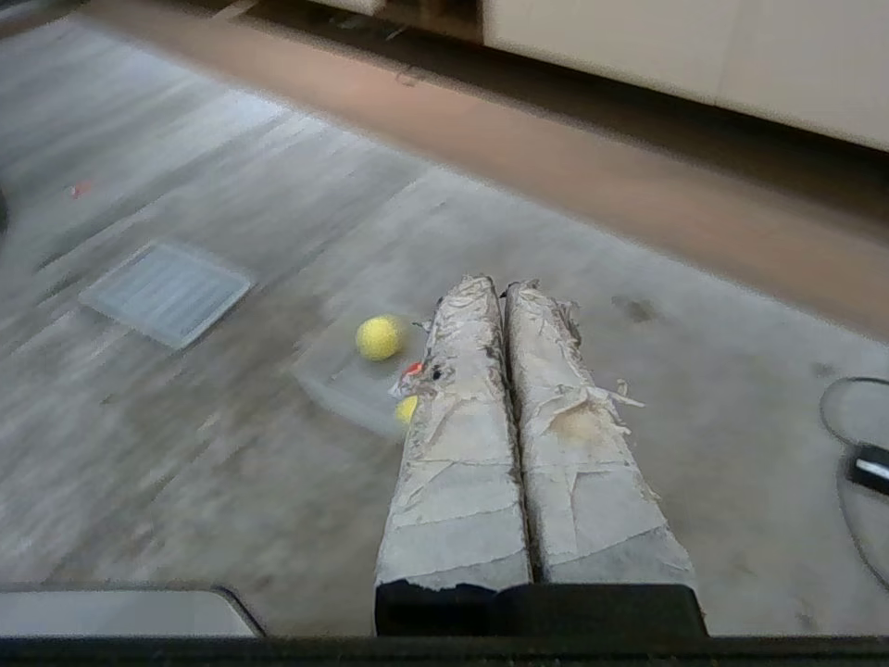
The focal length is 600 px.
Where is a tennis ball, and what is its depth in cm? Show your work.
Position in the image: (382, 332)
Endpoints: (356, 344), (403, 332)
Apparent size = sqrt((403 - 356)^2 + (344 - 332)^2) = 49 px
Physical size: about 7.4 cm
Depth = focal length * physical size / apparent size = 600 * 7.4 / 49 = 90.6 cm
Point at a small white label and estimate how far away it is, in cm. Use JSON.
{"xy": [876, 469], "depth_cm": 75.2}
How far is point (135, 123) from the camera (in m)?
1.523
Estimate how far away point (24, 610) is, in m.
0.472
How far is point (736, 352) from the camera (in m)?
0.920
